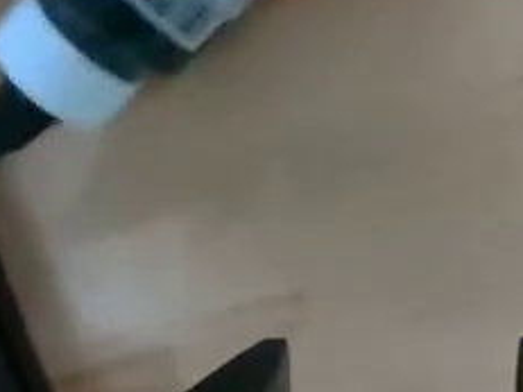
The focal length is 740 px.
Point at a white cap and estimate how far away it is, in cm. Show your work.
Pixel: (75, 91)
Edge pixels: (0, 20), (114, 117)
Span in pixels = sqrt((114 - 0)**2 + (117 - 20)**2) = 150 px
Real span ~ 2.7 cm
Distance from the camera = focal length * real span / span in pixels = 740 * 2.7 / 150 = 13.3 cm
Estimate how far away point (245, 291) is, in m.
0.173
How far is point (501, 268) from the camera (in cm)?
16.6
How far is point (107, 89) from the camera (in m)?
0.137
